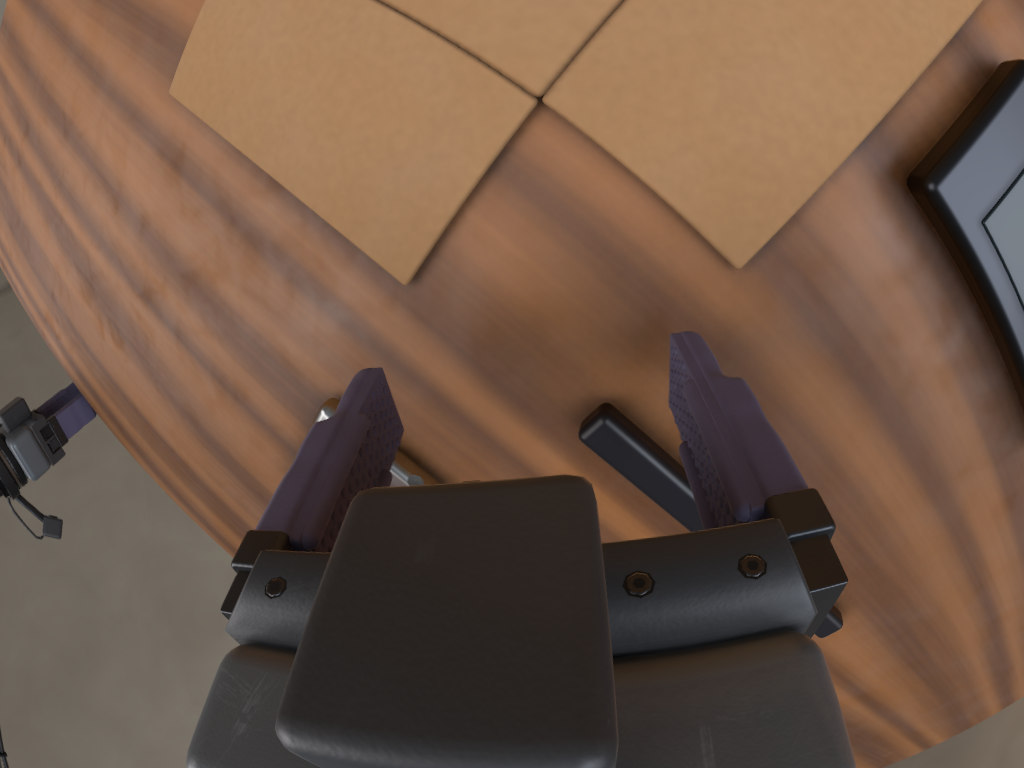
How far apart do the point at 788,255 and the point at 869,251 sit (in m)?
0.033

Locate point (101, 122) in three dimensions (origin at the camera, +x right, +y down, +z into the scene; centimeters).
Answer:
(-26.8, -17.1, 19.2)

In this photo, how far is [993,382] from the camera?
0.429ft

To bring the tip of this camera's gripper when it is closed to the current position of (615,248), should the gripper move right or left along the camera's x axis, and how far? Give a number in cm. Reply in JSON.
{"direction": "right", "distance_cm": 3.1}

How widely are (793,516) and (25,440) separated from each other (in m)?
0.557

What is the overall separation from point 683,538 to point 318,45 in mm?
206

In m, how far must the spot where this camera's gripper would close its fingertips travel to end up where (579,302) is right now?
0.040

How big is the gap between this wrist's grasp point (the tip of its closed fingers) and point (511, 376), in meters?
0.039

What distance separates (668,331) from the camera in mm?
169

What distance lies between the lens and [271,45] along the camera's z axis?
0.148 m

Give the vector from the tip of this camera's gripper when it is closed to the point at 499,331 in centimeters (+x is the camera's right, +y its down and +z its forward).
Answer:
(-1.0, -2.1, 3.0)

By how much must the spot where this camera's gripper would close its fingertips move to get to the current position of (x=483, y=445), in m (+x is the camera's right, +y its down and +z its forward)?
(-0.019, 0.028, 0.059)

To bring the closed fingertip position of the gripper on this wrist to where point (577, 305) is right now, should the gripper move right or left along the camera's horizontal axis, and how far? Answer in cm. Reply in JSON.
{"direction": "right", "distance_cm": 1.9}

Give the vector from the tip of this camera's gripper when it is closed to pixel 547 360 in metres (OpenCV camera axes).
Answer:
(0.009, -0.010, 0.030)

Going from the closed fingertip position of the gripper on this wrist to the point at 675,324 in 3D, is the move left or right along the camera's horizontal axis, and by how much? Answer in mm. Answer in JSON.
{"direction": "right", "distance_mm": 55}

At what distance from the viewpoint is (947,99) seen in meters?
0.095

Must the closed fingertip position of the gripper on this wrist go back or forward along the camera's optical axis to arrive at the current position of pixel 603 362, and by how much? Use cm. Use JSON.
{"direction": "forward", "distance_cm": 2.4}

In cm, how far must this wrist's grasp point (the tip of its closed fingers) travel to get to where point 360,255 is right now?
9.4

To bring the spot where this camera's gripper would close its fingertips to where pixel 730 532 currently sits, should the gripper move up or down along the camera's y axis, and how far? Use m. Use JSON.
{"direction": "down", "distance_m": 0.023}

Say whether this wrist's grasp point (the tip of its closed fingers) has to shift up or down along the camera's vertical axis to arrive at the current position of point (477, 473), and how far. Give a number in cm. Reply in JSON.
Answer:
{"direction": "down", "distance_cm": 4.3}
